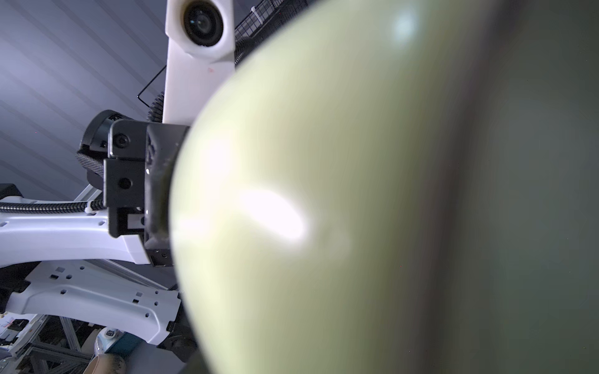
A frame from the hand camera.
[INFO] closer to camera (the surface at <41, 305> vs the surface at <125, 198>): the surface at <125, 198>
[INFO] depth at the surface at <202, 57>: 0.12 m
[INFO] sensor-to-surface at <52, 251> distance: 0.24 m
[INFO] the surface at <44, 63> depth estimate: 0.43 m
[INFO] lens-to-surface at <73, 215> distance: 0.23 m
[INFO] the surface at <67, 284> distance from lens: 0.29 m
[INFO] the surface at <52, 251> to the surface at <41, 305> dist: 0.11 m
